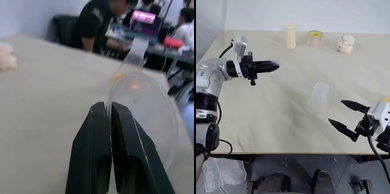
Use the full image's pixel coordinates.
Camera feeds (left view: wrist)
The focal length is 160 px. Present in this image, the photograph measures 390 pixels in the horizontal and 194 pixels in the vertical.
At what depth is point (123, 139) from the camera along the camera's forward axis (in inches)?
2.50

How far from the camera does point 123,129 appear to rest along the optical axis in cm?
6.7

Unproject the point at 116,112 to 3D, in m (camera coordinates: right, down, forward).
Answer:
(0.009, 0.007, 0.079)

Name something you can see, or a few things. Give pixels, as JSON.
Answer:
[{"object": "funnel", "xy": [143, 105]}]

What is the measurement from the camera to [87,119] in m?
0.074

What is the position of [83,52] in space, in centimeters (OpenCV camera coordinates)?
(-6.9, -23.1, 81.6)

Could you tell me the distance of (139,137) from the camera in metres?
0.065

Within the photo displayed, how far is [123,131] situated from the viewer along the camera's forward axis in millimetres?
66

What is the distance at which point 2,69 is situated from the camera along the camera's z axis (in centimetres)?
48.4

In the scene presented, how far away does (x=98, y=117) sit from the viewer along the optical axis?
0.075 m

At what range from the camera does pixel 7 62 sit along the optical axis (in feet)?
1.623
